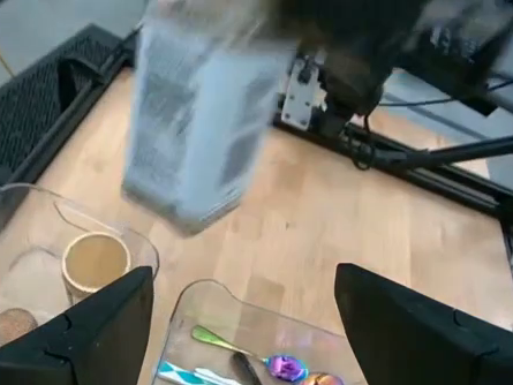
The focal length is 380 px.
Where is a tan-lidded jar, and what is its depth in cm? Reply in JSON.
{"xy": [95, 259], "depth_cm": 32.5}
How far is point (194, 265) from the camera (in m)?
0.470
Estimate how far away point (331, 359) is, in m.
0.449
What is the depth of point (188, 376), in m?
0.388
